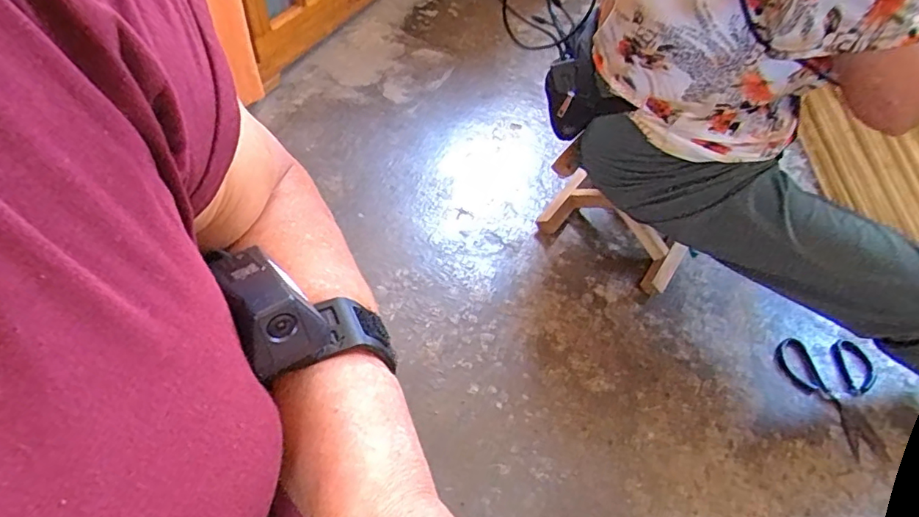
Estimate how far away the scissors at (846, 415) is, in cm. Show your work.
Opposite edges: (787, 338), (888, 460)
Actual span parallel to the image plane: about 23.9 cm
Apparent span = sqrt((888 - 787)^2 + (460 - 338)^2) = 158 px
Focal length: about 540 px
Distance = focal length * actual span / apparent span = 540 * 23.9 / 158 = 81.7 cm
